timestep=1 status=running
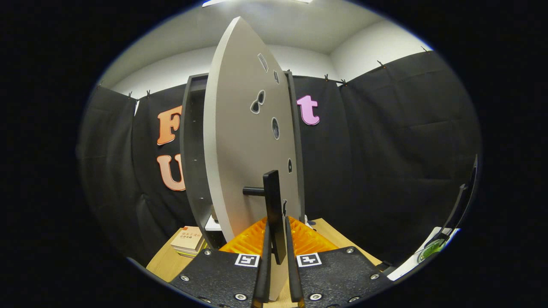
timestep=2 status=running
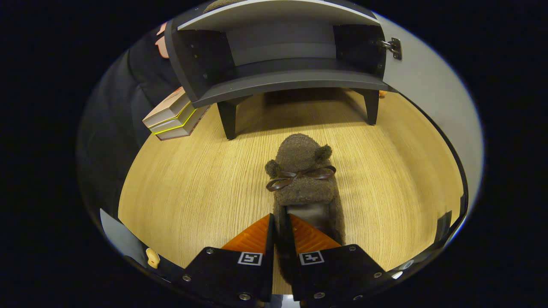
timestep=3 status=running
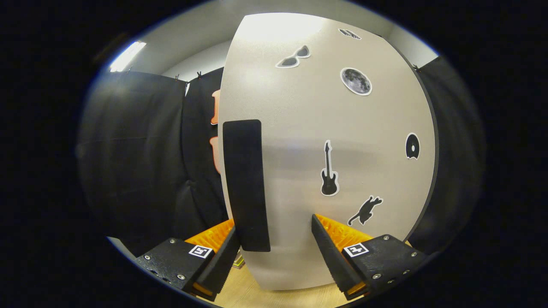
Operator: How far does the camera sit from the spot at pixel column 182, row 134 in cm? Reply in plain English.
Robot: Estimated at 84.6 cm.
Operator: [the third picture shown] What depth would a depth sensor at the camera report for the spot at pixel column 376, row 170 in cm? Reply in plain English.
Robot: It's roughly 13.7 cm from the lens.
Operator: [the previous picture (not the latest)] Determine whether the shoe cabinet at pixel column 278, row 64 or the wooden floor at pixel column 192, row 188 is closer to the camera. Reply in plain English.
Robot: The wooden floor is nearer the lens.
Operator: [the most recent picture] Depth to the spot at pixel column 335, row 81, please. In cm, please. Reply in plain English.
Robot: The spot at pixel column 335, row 81 sits about 13.1 cm away.
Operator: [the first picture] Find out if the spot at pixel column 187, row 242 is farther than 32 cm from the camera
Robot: yep
